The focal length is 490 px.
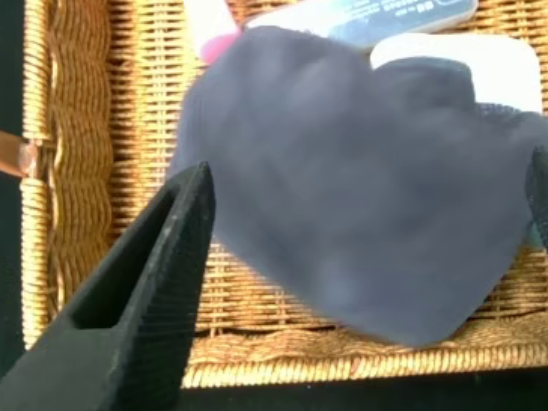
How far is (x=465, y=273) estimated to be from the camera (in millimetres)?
198

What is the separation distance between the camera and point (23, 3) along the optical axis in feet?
0.974

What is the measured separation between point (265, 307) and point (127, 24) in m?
0.175

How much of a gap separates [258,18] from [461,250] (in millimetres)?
158

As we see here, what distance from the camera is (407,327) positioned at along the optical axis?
201 mm

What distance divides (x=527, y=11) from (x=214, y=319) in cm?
24.0

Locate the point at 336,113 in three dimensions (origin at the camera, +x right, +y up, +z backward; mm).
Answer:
(26, 38, -198)

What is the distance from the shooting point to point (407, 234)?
0.199 m

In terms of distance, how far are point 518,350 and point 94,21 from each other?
0.258 m

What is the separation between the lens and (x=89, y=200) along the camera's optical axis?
0.811ft

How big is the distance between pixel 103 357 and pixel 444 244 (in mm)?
157

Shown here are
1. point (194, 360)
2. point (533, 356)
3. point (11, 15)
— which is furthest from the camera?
point (11, 15)

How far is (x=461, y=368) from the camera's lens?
0.188 meters

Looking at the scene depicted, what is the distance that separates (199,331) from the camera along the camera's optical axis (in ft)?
0.862

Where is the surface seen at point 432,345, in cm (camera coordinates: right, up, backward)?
(6.7, -5.9, -19.9)

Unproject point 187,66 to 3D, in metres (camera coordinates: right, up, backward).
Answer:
(-0.047, 0.077, -0.275)

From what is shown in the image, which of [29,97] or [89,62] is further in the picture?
[89,62]

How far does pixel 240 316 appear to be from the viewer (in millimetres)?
261

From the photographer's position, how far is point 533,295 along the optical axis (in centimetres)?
24.2

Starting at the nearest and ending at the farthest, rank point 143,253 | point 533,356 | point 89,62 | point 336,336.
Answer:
point 143,253 → point 533,356 → point 336,336 → point 89,62

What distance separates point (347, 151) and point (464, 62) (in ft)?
0.276

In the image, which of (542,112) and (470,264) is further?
(542,112)

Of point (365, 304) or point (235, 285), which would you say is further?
point (235, 285)
